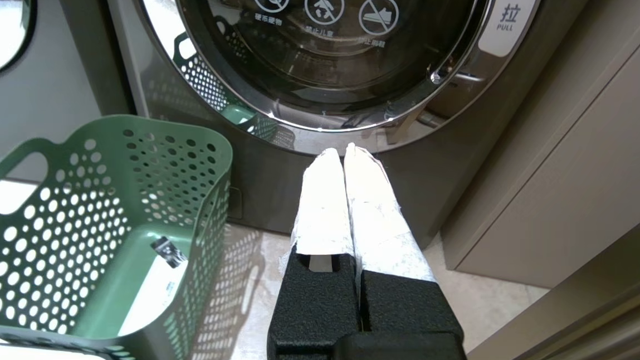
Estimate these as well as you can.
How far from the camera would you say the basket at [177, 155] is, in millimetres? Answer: 701
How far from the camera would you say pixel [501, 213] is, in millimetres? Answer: 729
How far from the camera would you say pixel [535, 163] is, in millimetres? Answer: 631
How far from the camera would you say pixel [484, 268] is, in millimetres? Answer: 878
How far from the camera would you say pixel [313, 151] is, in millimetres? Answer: 647
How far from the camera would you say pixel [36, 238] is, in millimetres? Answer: 552
